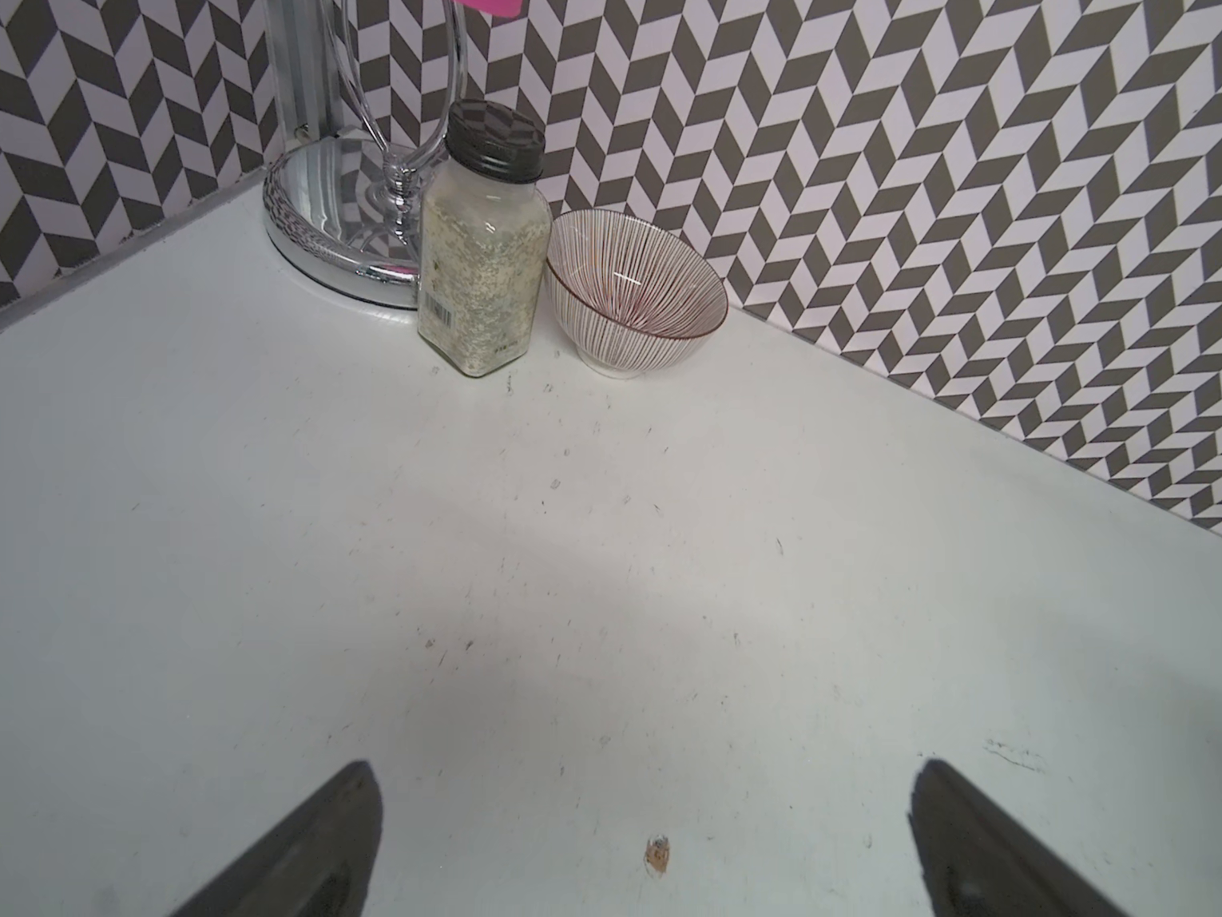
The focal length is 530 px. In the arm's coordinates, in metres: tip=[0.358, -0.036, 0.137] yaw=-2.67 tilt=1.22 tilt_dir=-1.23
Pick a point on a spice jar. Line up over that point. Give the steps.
Spice jar: at (482, 240)
Going straight down, the gripper lands at: (517, 896)
Offset right in the image ≈ -0.061 m
Offset up in the image ≈ 0.220 m
Image right, in the arm's axes = (cos(yaw), sin(yaw)) = (cos(-2.67), sin(-2.67)) = (-0.891, -0.454)
Image up, in the arm's axes = (-sin(yaw), cos(yaw)) = (0.454, -0.891)
Move = offset right × image right + offset up × image up = -0.061 × (-0.891, -0.454) + 0.220 × (0.454, -0.891) = (0.154, -0.168) m
New position = tip + move = (0.358, -0.036) + (0.154, -0.168) = (0.512, -0.204) m
Distance to move = √(0.154² + (-0.168)²) = 0.228 m
Lined up before the move (within 0.02 m)? 0.228 ≥ 0.02, so no
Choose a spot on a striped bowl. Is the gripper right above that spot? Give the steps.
Striped bowl: at (634, 295)
Going straight down, the gripper lands at: (517, 896)
Offset right in the image ≈ 0.032 m
Offset up in the image ≈ 0.308 m
Image right, in the arm's axes = (cos(yaw), sin(yaw)) = (cos(-2.67), sin(-2.67)) = (-0.891, -0.454)
Image up, in the arm's axes = (-sin(yaw), cos(yaw)) = (0.454, -0.891)
Move = offset right × image right + offset up × image up = 0.032 × (-0.891, -0.454) + 0.308 × (0.454, -0.891) = (0.111, -0.289) m
New position = tip + move = (0.358, -0.036) + (0.111, -0.289) = (0.469, -0.325) m
Distance to move = √(0.111² + (-0.289)²) = 0.310 m
Lined up (within 0.02 m)? 0.310 ≥ 0.02, so no
